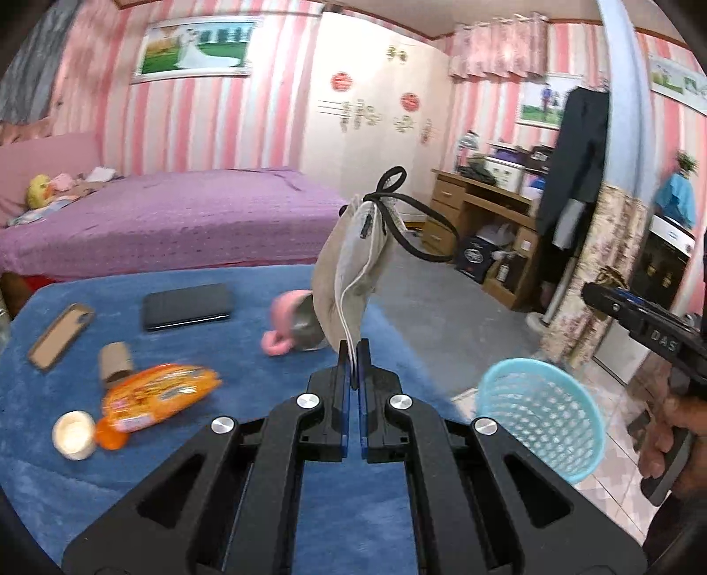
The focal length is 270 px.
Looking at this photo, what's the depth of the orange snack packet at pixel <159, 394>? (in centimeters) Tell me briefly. Around 22 centimetres.
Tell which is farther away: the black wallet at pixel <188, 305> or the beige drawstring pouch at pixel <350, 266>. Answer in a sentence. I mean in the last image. I think the black wallet.
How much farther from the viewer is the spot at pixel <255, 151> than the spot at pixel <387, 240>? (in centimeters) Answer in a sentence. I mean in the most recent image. The spot at pixel <255, 151> sits 238 centimetres further back.
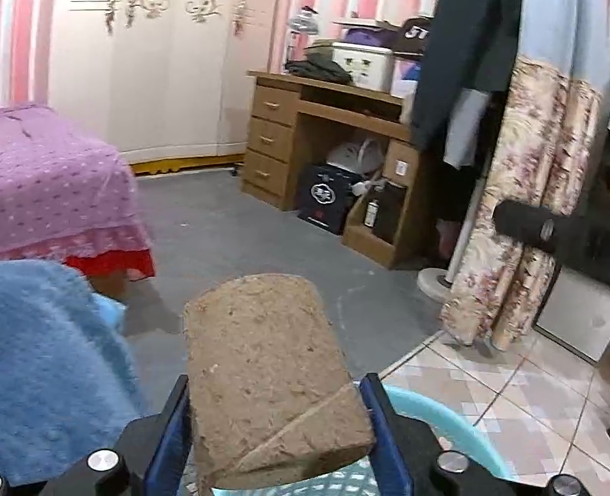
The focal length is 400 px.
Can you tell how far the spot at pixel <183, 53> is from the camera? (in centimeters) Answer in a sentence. It's roughly 230 centimetres from the lens.
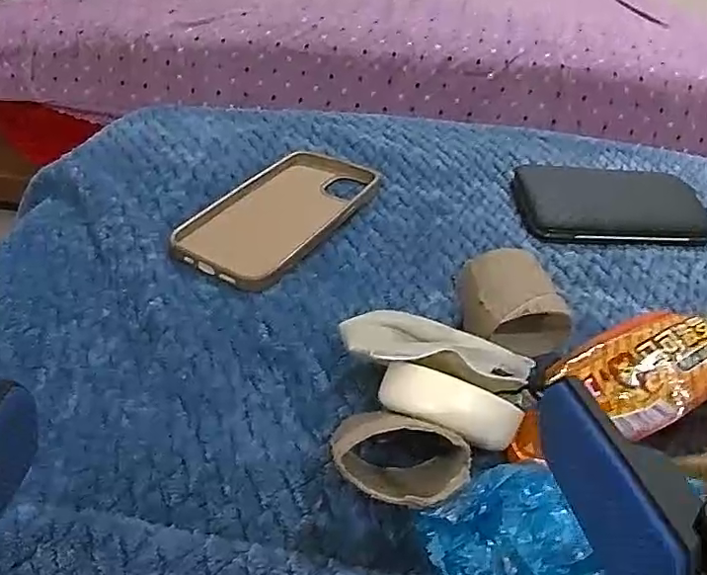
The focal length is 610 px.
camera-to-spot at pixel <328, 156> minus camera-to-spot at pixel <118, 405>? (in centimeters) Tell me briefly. Roughly 18 centimetres farther from the camera.
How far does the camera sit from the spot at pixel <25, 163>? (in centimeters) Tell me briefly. About 119 centimetres from the camera.
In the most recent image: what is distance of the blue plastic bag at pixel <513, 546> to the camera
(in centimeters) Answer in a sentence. The blue plastic bag at pixel <513, 546> sits about 17 centimetres away.
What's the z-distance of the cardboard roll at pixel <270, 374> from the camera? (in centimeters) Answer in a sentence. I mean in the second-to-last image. Its depth is about 10 centimetres.
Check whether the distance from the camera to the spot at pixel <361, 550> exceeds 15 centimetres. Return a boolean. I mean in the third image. true
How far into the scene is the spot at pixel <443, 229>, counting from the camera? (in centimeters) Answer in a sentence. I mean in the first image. The camera is 221 centimetres from the spot at pixel <443, 229>.
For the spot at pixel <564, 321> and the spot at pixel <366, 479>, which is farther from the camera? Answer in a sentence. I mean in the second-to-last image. It would be the spot at pixel <564, 321>.
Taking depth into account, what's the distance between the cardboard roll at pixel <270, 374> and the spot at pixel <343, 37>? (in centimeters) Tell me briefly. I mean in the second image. Around 233 centimetres.
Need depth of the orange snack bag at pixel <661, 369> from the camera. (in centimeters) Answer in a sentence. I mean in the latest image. The camera is 27 centimetres from the orange snack bag at pixel <661, 369>.
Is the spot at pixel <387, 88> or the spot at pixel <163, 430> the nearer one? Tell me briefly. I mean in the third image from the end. Closer: the spot at pixel <163, 430>
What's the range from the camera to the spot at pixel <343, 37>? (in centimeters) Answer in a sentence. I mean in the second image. It's roughly 206 centimetres from the lens.
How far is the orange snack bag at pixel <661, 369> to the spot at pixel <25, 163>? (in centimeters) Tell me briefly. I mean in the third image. Somewhere around 130 centimetres.
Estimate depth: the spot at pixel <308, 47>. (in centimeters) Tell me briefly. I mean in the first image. 206 centimetres or so.
